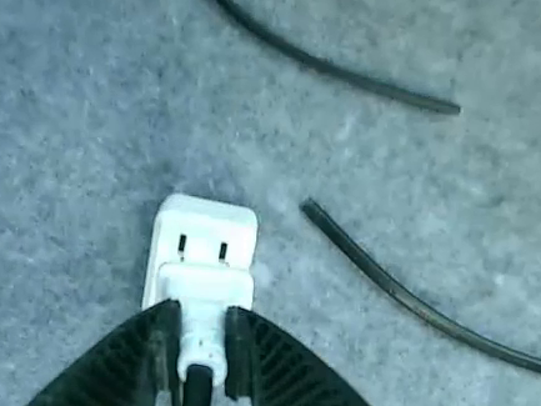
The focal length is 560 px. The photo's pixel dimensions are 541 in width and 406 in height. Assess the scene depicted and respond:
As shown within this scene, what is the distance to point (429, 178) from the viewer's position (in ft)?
0.59

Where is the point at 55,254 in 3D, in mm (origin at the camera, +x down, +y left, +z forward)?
(17, 70, 179)

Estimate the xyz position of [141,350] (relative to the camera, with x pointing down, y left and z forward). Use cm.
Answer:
(2.9, 2.5, 10.8)

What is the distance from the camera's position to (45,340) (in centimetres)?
18.5

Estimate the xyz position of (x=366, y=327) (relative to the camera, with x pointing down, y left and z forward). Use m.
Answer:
(0.042, -0.032, 0.191)

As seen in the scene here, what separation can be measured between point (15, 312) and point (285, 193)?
0.10m

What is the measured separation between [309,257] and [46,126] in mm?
92

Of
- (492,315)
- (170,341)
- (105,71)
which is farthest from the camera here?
(492,315)

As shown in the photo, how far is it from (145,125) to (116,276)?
0.165 feet

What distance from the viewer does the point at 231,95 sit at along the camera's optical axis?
0.17 m

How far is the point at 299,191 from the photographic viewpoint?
0.18 meters

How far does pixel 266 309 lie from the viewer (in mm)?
187

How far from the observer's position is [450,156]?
181 millimetres

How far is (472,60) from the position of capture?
17.5 centimetres

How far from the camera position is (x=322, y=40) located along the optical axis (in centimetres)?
17.1

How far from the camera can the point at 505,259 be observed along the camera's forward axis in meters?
0.19

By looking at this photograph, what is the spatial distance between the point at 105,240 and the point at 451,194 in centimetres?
11.2

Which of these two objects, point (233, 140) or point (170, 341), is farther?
point (233, 140)

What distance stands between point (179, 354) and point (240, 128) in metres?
0.08

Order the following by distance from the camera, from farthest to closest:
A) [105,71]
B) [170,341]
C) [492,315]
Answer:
[492,315] > [105,71] > [170,341]

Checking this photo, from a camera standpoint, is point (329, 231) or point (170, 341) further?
point (329, 231)

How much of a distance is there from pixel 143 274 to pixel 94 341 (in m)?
0.03

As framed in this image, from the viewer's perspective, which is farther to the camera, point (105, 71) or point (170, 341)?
point (105, 71)
